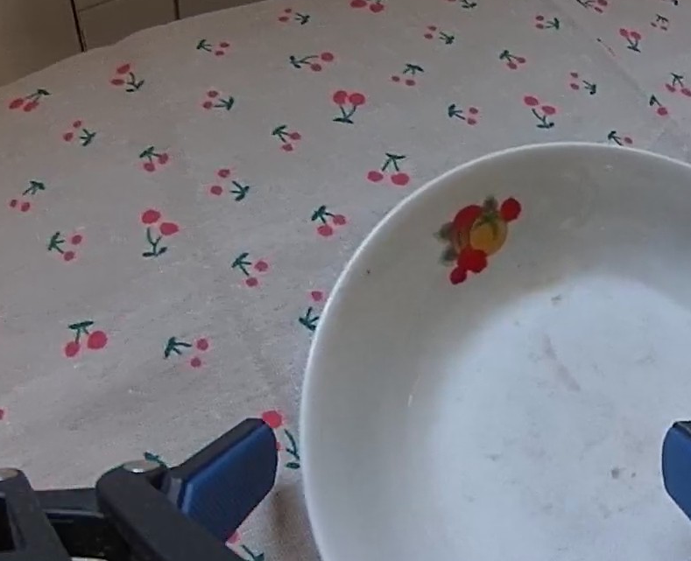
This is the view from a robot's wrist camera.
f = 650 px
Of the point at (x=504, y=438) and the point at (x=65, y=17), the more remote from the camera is the point at (x=65, y=17).
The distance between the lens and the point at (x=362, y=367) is 15.9 cm.
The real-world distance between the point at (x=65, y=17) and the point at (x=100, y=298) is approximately 37.4 cm.
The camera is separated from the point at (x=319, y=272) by 19.7 cm.
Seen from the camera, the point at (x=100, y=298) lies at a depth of 18.9 cm.
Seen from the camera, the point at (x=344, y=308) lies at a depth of 15.6 cm.
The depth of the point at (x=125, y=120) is 22.5 cm.
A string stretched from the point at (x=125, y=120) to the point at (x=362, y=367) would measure 13.3 cm.
